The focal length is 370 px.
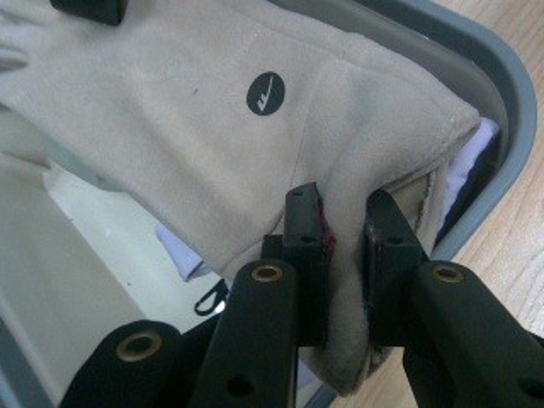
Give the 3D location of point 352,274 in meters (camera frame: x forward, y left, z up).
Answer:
(0.089, -0.020, -0.017)

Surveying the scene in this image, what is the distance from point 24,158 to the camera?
0.875ft

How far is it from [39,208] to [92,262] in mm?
55

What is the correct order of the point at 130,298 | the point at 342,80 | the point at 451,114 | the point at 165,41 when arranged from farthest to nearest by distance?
the point at 130,298 > the point at 165,41 > the point at 342,80 > the point at 451,114

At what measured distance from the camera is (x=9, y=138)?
25.6 cm

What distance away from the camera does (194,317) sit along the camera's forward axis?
213 mm

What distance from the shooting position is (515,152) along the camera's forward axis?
3.72 inches

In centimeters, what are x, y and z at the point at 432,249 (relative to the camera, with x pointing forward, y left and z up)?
(9.5, -4.3, -1.2)

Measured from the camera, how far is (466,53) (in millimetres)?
110

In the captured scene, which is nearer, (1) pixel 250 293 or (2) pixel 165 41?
(1) pixel 250 293

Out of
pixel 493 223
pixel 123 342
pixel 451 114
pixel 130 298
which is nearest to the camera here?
pixel 123 342

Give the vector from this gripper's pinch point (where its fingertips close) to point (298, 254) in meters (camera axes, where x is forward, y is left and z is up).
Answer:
(-0.036, 0.013, -0.003)

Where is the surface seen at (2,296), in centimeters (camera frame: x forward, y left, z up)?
(16.9, 11.7, -4.0)

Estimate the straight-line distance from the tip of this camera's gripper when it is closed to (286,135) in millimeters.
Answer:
35

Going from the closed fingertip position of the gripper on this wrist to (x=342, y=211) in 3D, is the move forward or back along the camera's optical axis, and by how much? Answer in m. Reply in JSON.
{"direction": "back", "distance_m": 0.018}

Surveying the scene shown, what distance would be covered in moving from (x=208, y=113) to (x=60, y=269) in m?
0.14

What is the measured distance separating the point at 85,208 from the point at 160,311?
0.09m

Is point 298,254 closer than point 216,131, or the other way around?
point 298,254

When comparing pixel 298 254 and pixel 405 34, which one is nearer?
pixel 298 254

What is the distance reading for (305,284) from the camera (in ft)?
0.25

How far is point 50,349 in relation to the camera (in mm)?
158

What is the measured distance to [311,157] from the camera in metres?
0.11

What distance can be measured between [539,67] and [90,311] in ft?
0.86

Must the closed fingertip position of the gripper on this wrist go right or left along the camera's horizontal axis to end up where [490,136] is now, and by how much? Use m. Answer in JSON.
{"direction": "right", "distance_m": 0.040}

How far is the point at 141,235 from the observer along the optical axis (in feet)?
0.78

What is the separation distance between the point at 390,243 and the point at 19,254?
0.20 meters

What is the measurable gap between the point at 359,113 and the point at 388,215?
3.2 cm
